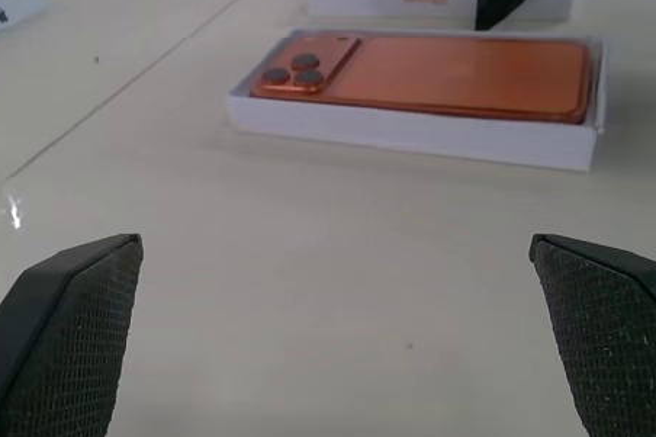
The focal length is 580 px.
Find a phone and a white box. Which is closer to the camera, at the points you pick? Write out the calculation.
Phone: pixel (324, 68), depth: about 29.8 cm
White box: pixel (556, 145), depth: about 23.4 cm
Comparison: 23.4 < 29.8
Closer: white box
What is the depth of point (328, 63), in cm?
30.2
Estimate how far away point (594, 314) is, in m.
0.08
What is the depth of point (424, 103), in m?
0.26
